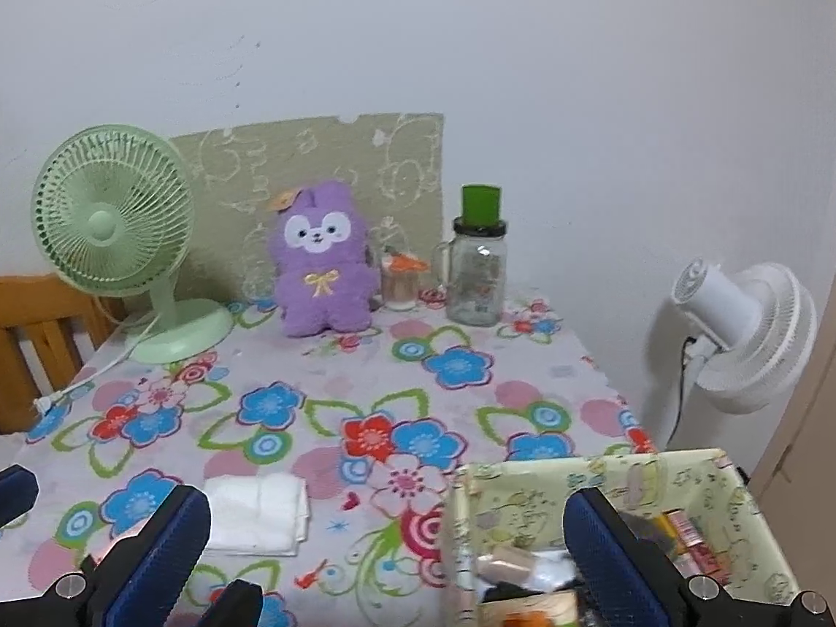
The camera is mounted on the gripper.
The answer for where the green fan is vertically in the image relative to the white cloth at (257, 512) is up.
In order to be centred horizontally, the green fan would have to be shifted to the right.
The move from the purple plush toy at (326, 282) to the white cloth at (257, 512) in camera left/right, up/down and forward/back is 0.8 inches to the left, 8.6 inches down and 9.9 inches back.
